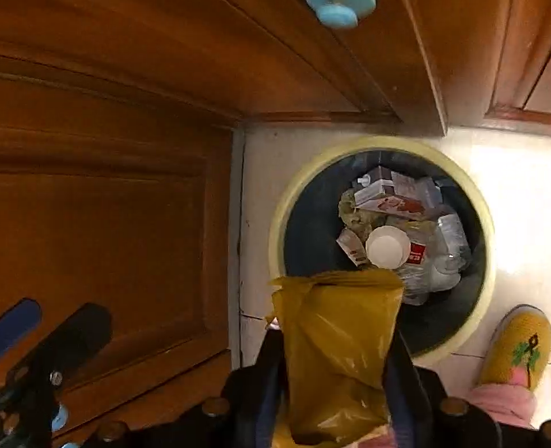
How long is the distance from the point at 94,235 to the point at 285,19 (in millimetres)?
328

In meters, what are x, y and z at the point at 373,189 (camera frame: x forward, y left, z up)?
(0.403, -0.115, 0.042)

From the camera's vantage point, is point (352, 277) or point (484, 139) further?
point (484, 139)

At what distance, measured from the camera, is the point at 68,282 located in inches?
14.06

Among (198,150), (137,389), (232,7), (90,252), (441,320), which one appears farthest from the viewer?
(198,150)

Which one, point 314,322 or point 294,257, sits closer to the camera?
point 314,322

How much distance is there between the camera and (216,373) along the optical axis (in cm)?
61.0

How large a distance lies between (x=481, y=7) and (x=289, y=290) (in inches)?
7.22

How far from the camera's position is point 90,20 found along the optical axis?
0.194 metres

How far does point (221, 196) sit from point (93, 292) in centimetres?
29.3

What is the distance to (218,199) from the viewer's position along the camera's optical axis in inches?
23.93

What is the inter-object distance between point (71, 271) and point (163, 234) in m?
0.159

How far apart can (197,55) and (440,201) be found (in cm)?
32.3

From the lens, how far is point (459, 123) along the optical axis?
424 mm

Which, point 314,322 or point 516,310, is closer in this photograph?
point 314,322

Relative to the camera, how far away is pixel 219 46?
0.844 ft

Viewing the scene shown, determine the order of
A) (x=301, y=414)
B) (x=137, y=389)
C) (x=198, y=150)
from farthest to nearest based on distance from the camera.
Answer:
(x=198, y=150) > (x=137, y=389) > (x=301, y=414)

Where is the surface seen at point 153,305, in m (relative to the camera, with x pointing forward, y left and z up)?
(0.476, 0.178, -0.113)

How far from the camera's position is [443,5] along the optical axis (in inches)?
6.08

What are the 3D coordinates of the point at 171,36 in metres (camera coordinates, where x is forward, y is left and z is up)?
(0.237, 0.085, 0.144)

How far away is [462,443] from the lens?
0.058 meters

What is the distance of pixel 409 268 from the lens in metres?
0.439

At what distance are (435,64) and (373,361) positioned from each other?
0.781 feet
